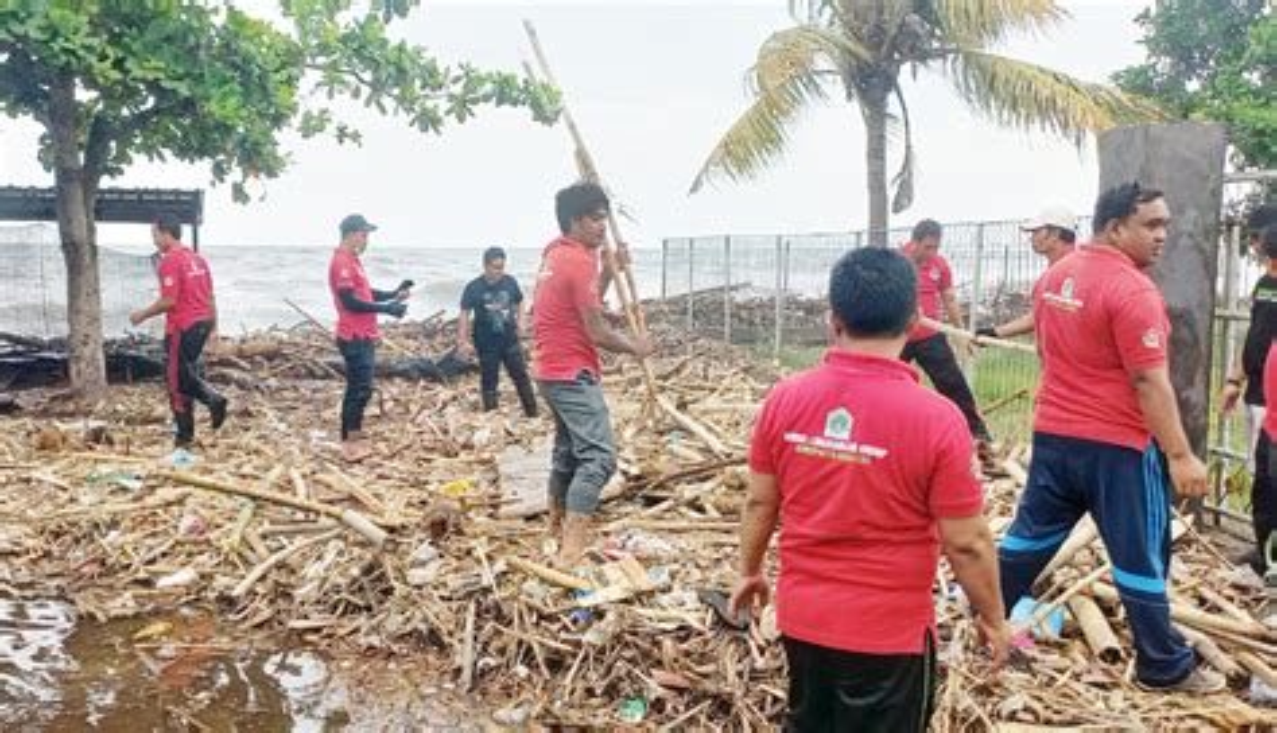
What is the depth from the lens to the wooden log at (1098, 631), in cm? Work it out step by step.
Edge pixels: (1076, 595), (1114, 660)
Actual size across the view ≈ 32.7 cm
Size in the image = √((1114 − 1076)² + (660 − 595)²) = 75 px
Focal length ≈ 1090 px
Distance from the camera = focal length × actual size / size in the image = 1090 × 32.7 / 75 = 475.2 cm
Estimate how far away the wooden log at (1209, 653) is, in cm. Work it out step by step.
Edge pixels: (1174, 621), (1235, 678)
Actual size across the view ≈ 34.5 cm
Size in the image = √((1235 − 1174)² + (678 − 621)²) = 83 px
Distance from the camera = focal length × actual size / size in the image = 1090 × 34.5 / 83 = 453.1 cm
